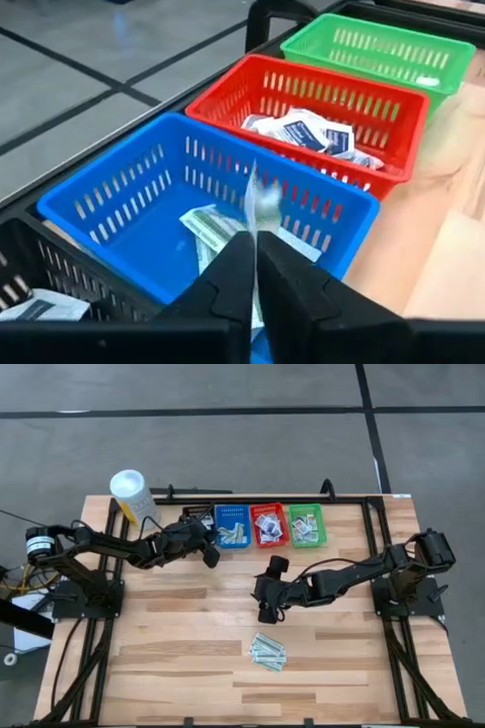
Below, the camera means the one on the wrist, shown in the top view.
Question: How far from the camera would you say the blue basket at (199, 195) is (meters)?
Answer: 0.272 m.

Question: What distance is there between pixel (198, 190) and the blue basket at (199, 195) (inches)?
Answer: 0.2 in.

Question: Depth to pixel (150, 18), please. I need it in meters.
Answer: 2.917 m.

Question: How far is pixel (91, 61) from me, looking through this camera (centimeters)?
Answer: 232.9 cm.

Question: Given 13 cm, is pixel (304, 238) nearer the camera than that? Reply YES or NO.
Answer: NO.

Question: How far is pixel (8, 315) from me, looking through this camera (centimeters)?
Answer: 18.4 cm.

